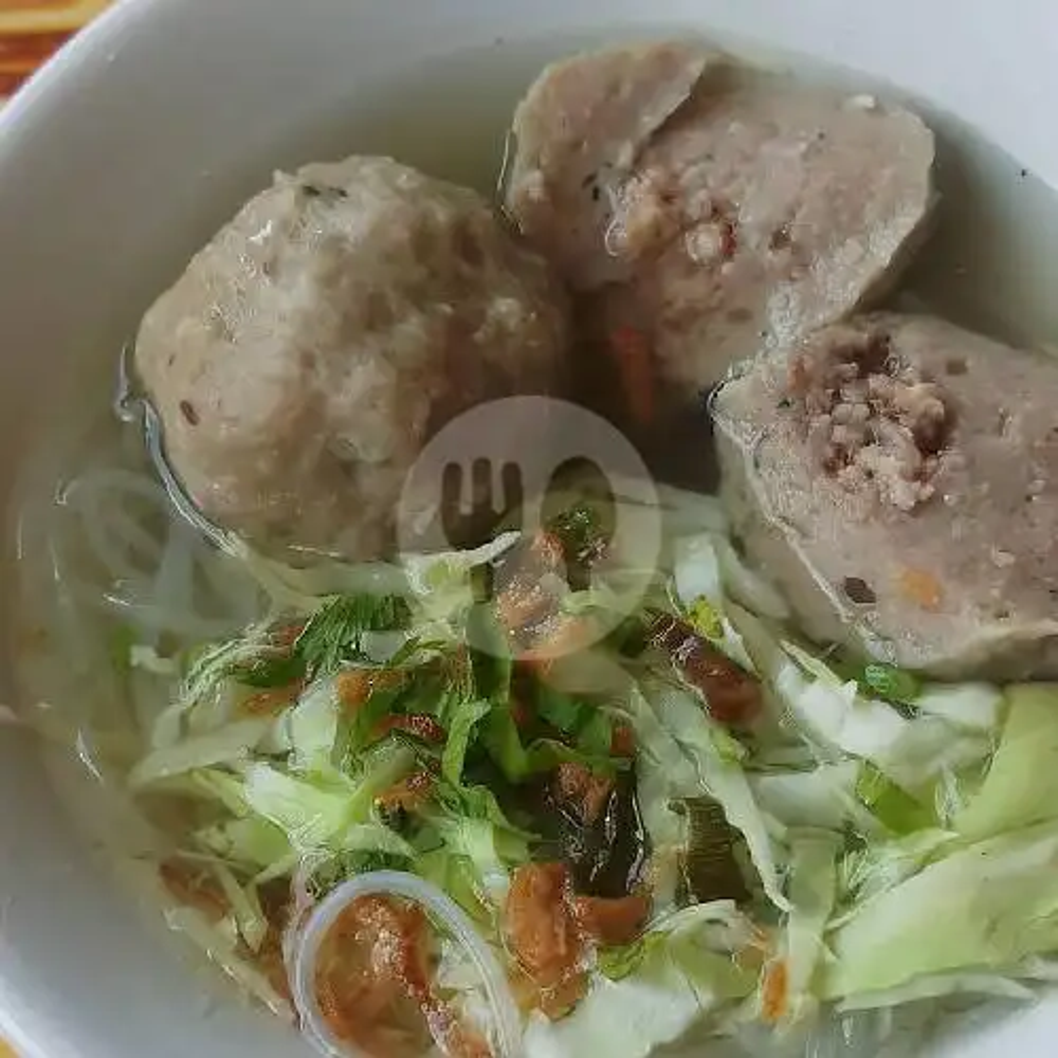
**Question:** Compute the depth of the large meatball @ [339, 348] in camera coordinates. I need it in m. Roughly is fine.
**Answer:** 0.28 m

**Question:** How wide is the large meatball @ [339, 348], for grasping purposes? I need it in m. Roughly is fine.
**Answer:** 0.05 m

